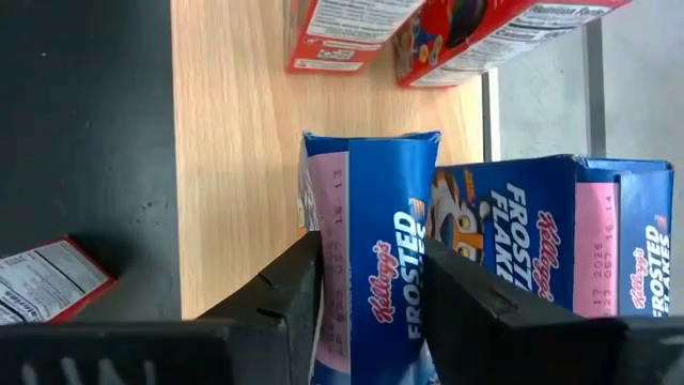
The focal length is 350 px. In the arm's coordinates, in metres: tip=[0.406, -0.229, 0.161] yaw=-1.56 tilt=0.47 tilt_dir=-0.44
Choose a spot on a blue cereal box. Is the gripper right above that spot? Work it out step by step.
Blue cereal box: at (376, 214)
Going straight down, the gripper lands at: (374, 250)
Offset right in the picture ≈ -0.007 m
Offset up in the picture ≈ 0.011 m
Picture right, in the arm's axes = (cos(yaw), sin(yaw)) = (cos(-1.56), sin(-1.56)) = (0.011, -1.000)
Picture up, in the arm's axes = (-sin(yaw), cos(yaw)) = (1.000, 0.011)
Move = offset right * picture right + offset up * picture up = -0.007 * (0.011, -1.000) + 0.011 * (1.000, 0.011) = (0.011, 0.007) m
Target = tip + move = (0.406, -0.229) + (0.011, 0.007) = (0.417, -0.222) m
Length of the move = sqrt(0.011^2 + 0.007^2) = 0.013 m
Lined up (within 0.02 m)? 0.013 < 0.02, so yes
